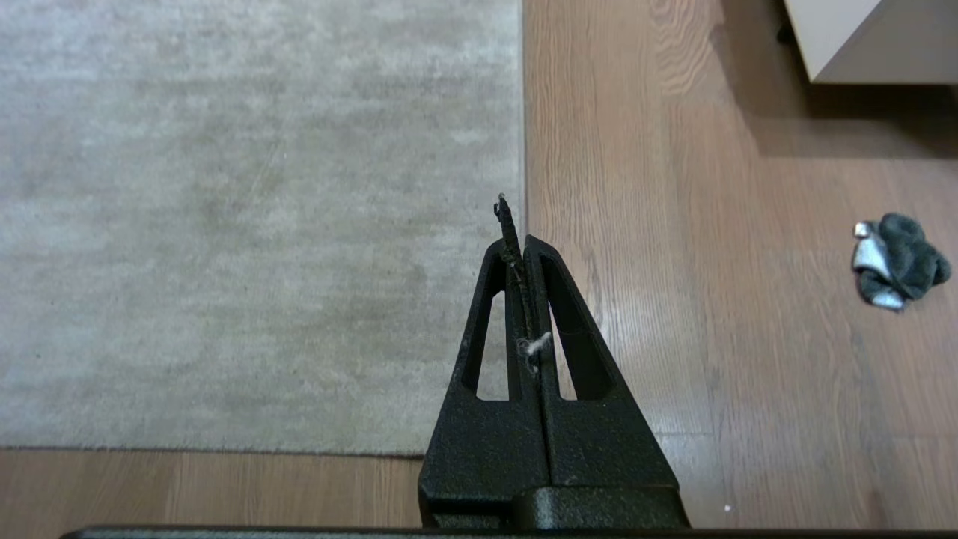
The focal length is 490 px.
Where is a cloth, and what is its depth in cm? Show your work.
Location: (897, 260)
Edges: (866, 221), (918, 299)
Size in the image = sqrt((918 - 866)^2 + (299 - 221)^2) = 94 px
Real size ≈ 14.8 cm
Depth = focal length * real size / size in the image = 490 * 14.8 / 94 = 77.1 cm
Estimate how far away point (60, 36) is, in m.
0.96
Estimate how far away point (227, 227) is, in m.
0.81
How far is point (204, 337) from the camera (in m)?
0.74
